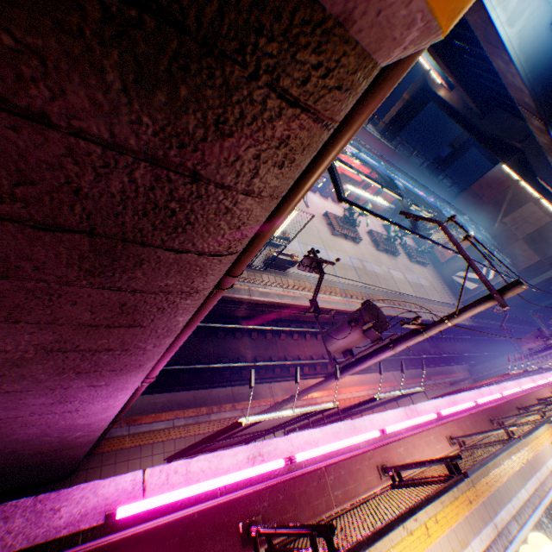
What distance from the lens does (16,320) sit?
1.45 meters

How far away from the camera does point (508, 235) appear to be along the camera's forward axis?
31.9m

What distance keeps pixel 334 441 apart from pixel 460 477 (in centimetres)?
216

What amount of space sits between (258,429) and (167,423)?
4113 mm

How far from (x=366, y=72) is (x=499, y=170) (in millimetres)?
43929

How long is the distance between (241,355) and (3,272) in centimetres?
1351

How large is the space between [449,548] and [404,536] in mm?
1325

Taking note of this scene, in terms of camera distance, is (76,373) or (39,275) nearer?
(39,275)

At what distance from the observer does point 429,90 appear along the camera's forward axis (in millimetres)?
32875

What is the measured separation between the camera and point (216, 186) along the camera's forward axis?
1077 millimetres

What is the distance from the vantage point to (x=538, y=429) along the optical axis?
11344 mm

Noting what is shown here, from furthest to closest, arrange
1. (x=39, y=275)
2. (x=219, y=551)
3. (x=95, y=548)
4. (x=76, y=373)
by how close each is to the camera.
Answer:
(x=219, y=551)
(x=95, y=548)
(x=76, y=373)
(x=39, y=275)

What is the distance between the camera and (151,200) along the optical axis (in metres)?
1.05

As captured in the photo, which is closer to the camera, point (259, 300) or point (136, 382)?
point (136, 382)

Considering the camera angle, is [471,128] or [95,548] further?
[471,128]

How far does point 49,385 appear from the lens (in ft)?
7.29

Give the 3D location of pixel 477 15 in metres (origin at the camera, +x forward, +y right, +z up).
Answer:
(10.05, 7.33, 9.50)

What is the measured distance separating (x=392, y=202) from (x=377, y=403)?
30464 millimetres

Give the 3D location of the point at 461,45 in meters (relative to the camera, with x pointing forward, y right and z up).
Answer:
(19.78, 13.32, 16.54)

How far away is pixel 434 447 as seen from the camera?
18.1 ft

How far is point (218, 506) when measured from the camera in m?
2.98

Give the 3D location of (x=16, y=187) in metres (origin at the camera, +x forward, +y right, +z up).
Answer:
(0.89, -0.84, 0.29)

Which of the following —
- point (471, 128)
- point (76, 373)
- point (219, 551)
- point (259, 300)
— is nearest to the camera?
point (76, 373)
